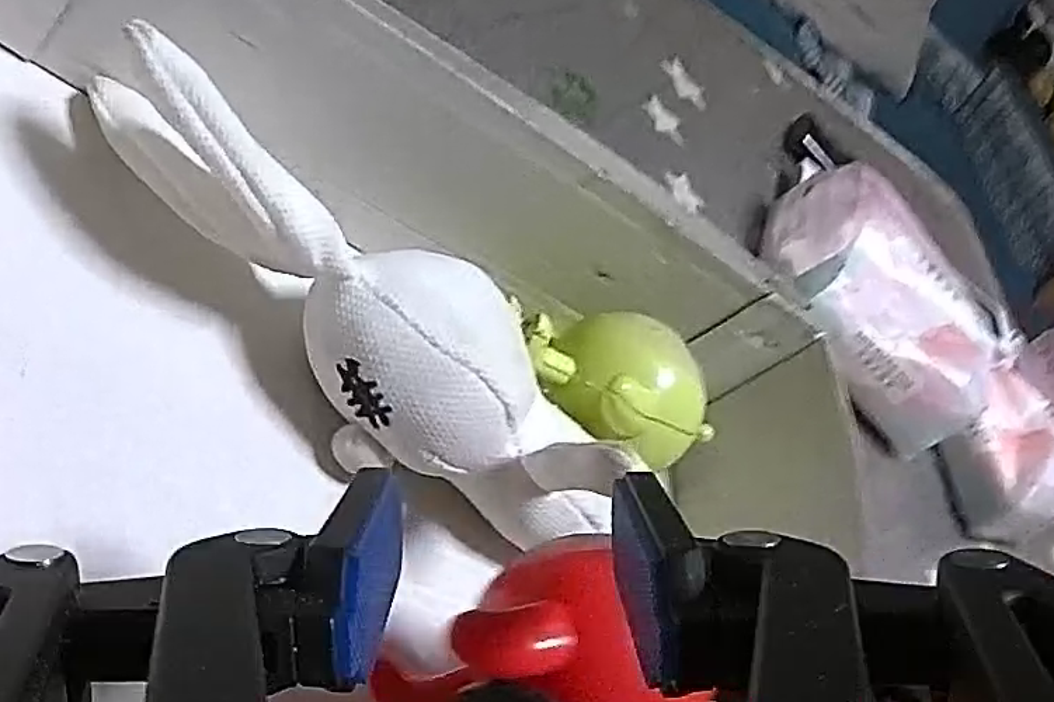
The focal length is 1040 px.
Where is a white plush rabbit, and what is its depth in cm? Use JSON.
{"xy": [413, 336], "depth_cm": 22.2}
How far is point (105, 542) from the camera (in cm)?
18.9
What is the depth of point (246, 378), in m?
0.23
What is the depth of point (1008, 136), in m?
2.08
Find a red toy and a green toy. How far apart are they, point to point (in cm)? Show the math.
Red toy: pixel (545, 628), depth: about 16.0 cm
Green toy: pixel (623, 374), depth: about 26.8 cm
Offset in the image plane: about 3.6 cm
Depth offset = 26.8 - 16.0 = 10.8 cm
Distance = sqrt(offset in the image plane^2 + depth offset^2) = sqrt(3.6^2 + 10.8^2) = 11.4 cm
